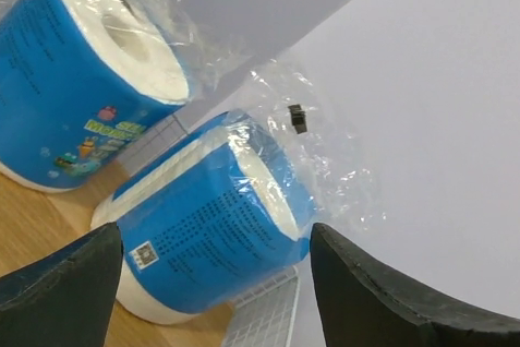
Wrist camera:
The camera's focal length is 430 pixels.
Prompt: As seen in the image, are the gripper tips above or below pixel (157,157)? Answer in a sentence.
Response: In the image, the gripper tips are below pixel (157,157).

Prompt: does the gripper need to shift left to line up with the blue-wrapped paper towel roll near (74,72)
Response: yes

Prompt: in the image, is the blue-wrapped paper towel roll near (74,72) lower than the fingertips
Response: No.

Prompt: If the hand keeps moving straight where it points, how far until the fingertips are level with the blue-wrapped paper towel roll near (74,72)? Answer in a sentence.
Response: Moving straight along its axis, the tool tip reaches the level of the blue-wrapped paper towel roll near (74,72) after 10 cm.

